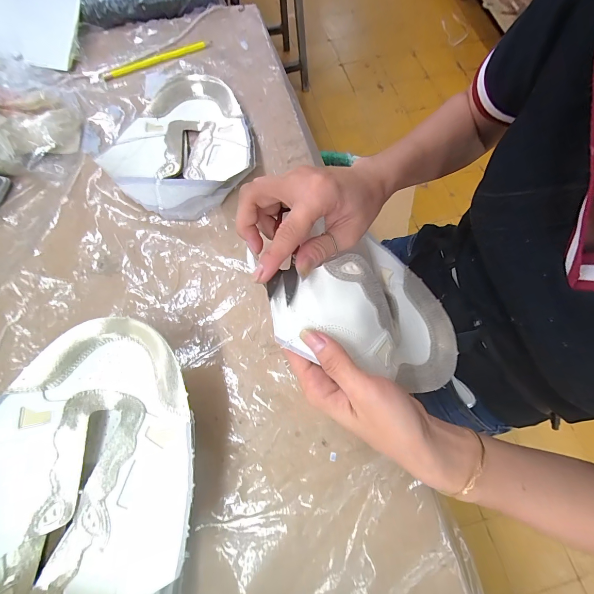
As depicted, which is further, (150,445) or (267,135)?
(267,135)

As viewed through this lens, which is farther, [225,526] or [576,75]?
[225,526]

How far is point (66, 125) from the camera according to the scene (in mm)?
380

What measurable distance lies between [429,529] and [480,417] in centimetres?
16.2

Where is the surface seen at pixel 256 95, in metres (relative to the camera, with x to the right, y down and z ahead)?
(-0.060, -0.293, 0.426)

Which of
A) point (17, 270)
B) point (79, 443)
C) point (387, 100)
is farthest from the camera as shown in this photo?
point (387, 100)

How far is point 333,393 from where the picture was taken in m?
0.202

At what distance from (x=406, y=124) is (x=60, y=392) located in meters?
1.684

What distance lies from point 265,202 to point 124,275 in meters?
0.213

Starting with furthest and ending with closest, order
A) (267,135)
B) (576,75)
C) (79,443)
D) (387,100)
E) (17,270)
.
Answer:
(387,100)
(267,135)
(17,270)
(79,443)
(576,75)

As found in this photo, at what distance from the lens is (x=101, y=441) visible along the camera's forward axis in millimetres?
251

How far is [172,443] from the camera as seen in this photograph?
9.24 inches

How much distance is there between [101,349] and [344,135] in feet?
4.923

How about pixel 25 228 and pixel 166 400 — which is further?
pixel 25 228

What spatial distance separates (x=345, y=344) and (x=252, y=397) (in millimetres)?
129

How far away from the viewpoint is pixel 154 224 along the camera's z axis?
1.165ft

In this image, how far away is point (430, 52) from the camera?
1511 mm

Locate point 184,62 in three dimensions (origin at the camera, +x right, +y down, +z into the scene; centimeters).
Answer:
(-17.2, -35.9, 44.8)

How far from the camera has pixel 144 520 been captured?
225 millimetres

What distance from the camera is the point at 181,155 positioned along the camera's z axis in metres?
0.375

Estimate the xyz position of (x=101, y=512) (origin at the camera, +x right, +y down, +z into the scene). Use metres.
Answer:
(-0.152, 0.167, 0.228)

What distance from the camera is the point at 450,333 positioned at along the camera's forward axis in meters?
0.297

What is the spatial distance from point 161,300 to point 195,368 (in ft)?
0.288
